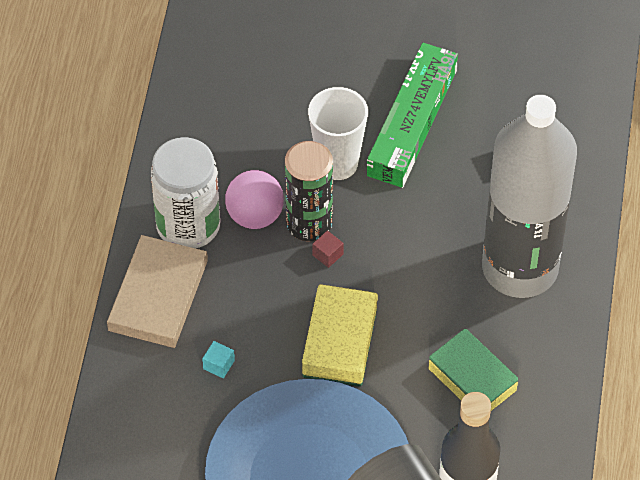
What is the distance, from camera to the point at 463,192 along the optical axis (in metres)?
2.86

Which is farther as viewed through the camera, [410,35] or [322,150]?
[410,35]

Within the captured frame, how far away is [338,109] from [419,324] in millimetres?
271

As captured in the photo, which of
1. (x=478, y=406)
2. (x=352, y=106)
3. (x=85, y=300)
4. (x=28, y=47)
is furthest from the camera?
(x=28, y=47)

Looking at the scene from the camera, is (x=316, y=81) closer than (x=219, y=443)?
No

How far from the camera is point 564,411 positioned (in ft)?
8.88

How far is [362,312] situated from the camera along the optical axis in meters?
2.73

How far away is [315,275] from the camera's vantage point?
280.1 centimetres

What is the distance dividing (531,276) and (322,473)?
326 mm

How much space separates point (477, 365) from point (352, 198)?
10.79 inches

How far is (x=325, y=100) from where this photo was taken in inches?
111.04

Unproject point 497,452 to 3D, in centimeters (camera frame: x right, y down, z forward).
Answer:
(18.1, 21.7, 251.9)

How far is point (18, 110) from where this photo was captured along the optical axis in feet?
12.48

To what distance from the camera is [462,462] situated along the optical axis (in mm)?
2506

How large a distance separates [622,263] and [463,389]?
3.331 feet

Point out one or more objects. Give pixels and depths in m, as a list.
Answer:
- sponge (339, 335): 2.720 m
- can (308, 190): 2.731 m

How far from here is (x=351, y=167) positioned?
2855 millimetres

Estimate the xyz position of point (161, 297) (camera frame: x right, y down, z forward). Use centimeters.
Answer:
(-17.8, 6.4, 276.1)
